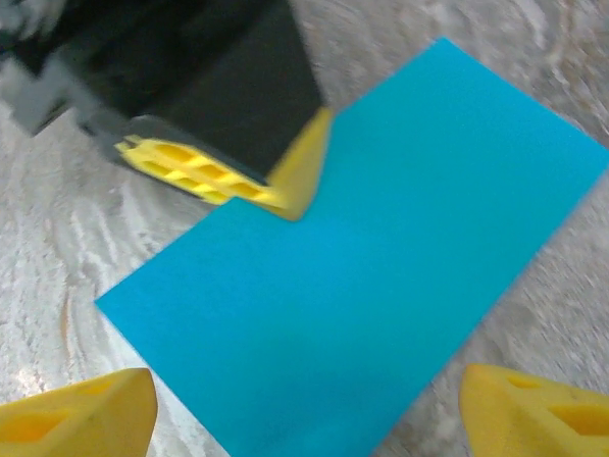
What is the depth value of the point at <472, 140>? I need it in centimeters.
Roughly 17.0 centimeters.
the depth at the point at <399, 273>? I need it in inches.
I'd say 5.8 inches.
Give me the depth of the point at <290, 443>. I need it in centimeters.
About 12.3 centimeters from the camera.
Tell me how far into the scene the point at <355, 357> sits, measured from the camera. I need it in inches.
It's roughly 5.3 inches from the lens.
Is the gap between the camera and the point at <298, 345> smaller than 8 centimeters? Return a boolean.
False
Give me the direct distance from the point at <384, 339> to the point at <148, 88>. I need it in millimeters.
Close to 106 millimeters.
